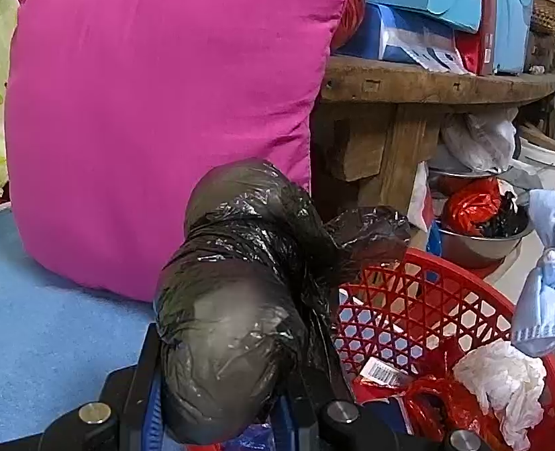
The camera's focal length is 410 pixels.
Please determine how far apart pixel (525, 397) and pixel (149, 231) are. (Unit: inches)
12.0 inches
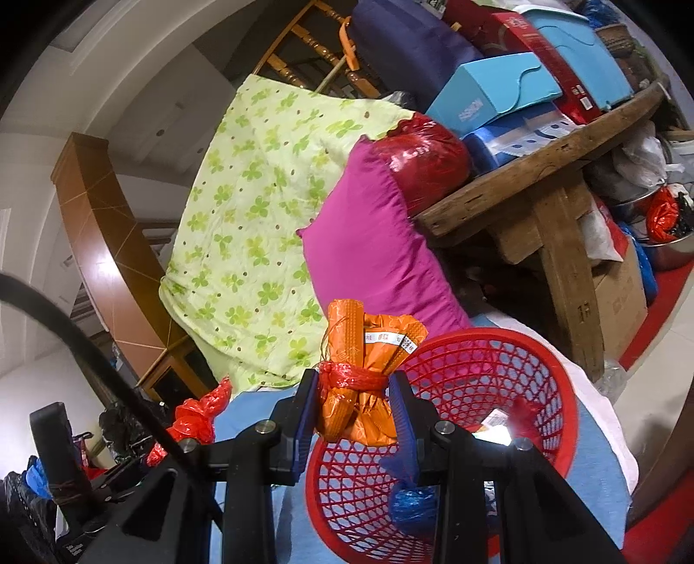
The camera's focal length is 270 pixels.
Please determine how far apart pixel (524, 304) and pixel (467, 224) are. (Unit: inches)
20.2 inches
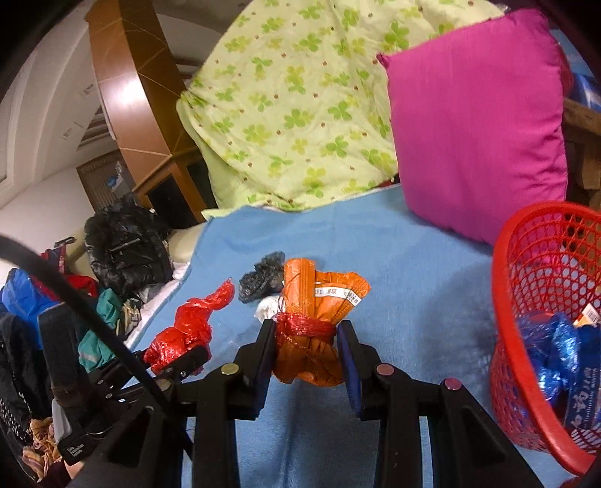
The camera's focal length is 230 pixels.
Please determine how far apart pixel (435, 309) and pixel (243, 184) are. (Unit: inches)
40.7 inches
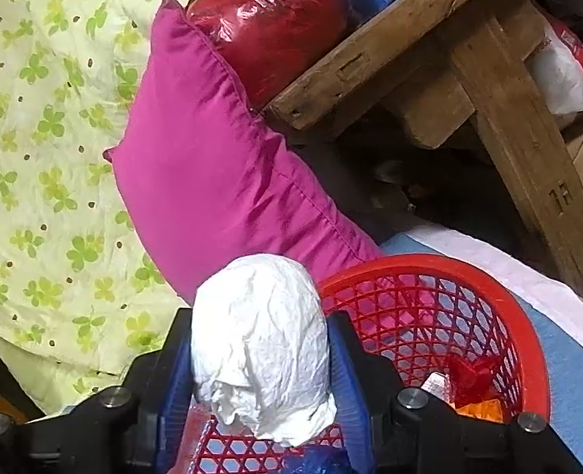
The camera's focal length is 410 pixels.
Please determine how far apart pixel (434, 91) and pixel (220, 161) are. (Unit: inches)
9.9 inches
